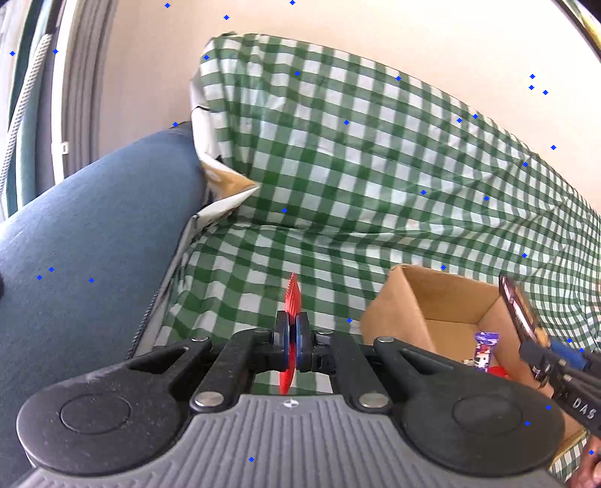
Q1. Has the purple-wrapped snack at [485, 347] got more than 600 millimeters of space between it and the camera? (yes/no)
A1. no

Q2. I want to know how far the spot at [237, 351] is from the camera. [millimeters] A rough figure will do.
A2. 85 millimeters

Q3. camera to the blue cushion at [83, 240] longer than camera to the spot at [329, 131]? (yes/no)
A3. no

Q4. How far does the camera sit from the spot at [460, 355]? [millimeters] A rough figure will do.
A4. 398 millimeters

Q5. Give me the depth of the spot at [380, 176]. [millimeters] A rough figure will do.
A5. 560 millimeters

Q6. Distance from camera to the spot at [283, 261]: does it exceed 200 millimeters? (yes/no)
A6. yes

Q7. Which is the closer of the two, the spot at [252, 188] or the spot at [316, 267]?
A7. the spot at [252, 188]

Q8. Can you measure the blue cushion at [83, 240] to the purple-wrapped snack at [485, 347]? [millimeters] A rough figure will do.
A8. 491 millimeters

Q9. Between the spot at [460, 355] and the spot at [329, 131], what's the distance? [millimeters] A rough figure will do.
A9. 489 millimeters

